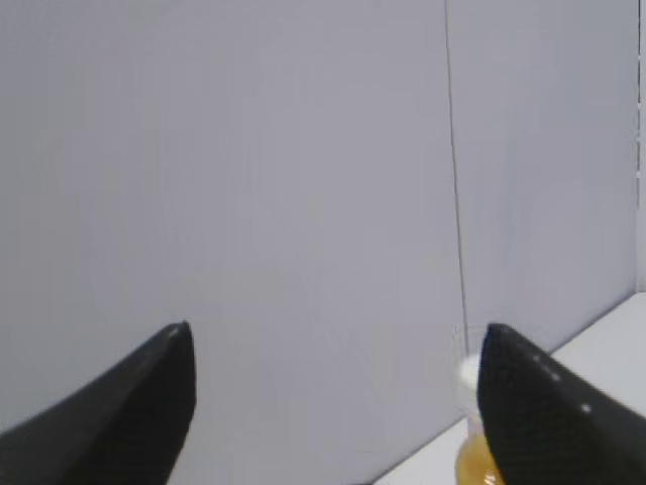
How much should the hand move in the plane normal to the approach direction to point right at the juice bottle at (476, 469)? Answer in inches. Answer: You'd move 3.1in to the right and 5.6in down.
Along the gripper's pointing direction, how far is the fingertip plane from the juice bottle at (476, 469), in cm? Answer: Estimated 10.6cm.
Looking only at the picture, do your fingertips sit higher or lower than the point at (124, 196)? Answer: In the picture, the fingertips appear lower than the point at (124, 196).
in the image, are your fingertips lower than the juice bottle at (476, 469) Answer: No.
